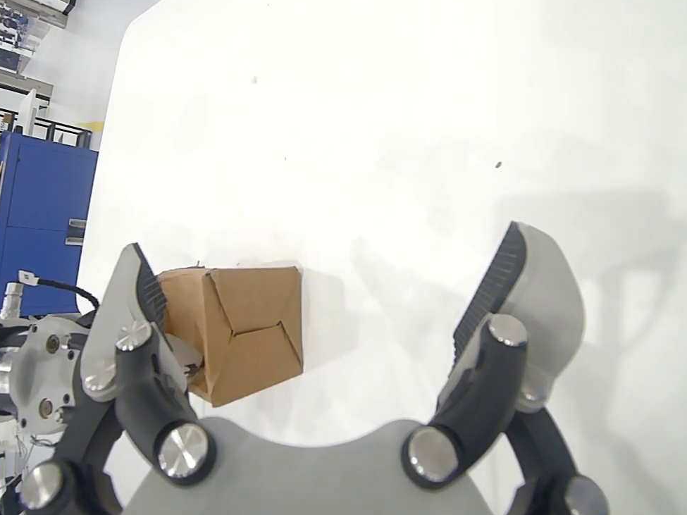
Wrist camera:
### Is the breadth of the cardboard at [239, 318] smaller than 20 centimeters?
Yep.

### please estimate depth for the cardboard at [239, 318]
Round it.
Maybe 22 centimeters.

